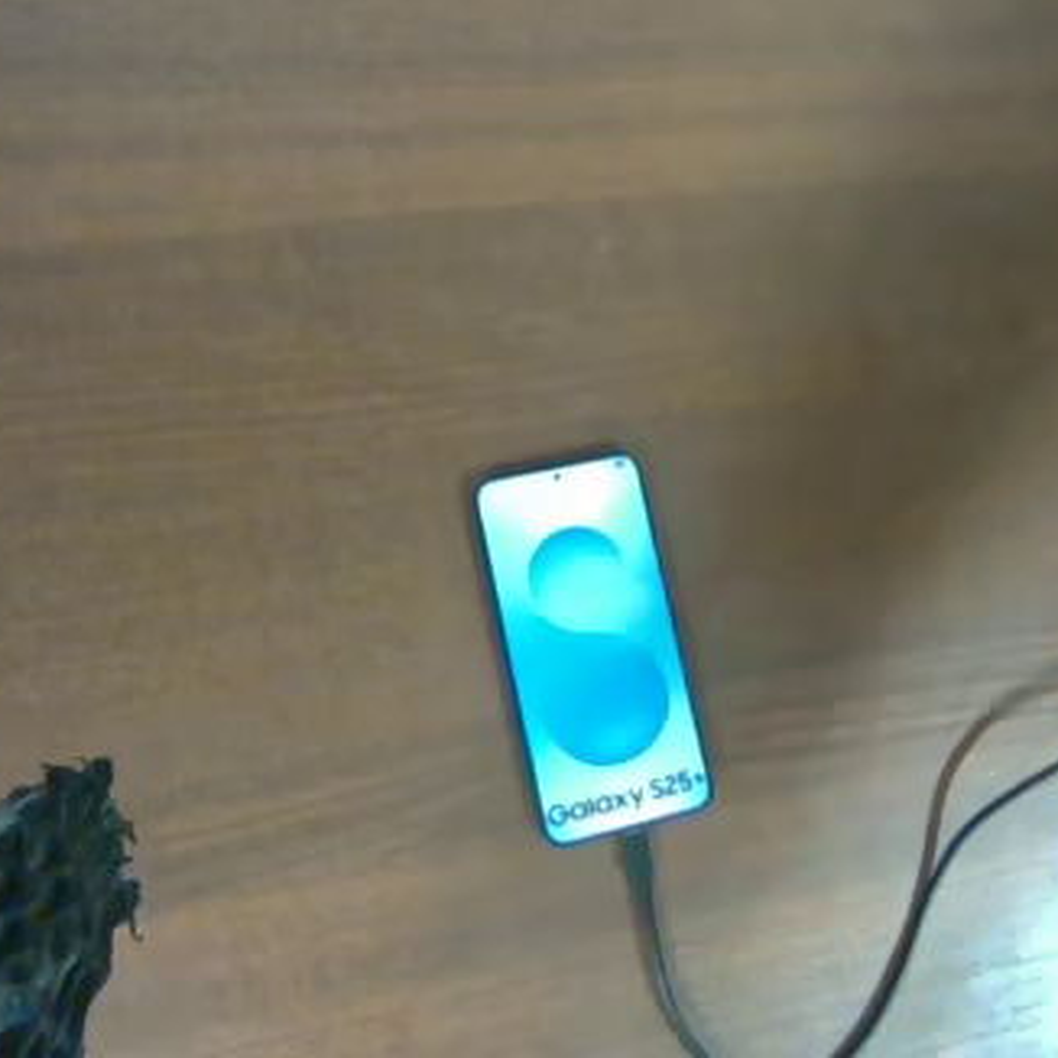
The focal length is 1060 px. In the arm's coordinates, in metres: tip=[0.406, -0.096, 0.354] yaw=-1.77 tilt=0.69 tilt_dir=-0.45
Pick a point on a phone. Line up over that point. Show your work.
Phone: at (585, 624)
Where the gripper would land: (449, 730)
Offset right in the image ≈ 0.056 m
Offset up in the image ≈ 0.045 m
Image right, in the arm's axes = (cos(yaw), sin(yaw)) = (cos(-1.77), sin(-1.77)) = (-0.198, -0.980)
Image up, in the arm's axes = (-sin(yaw), cos(yaw)) = (0.980, -0.198)
Move = offset right × image right + offset up × image up = 0.056 × (-0.198, -0.980) + 0.045 × (0.980, -0.198) = (0.033, -0.064) m
Goal = tip + move = (0.406, -0.096) + (0.033, -0.064) = (0.439, -0.160) m
Length of the move = √(0.033² + (-0.064)²) = 0.072 m
Lined up to begin with (within 0.02 m)? 0.072 ≥ 0.02, so no
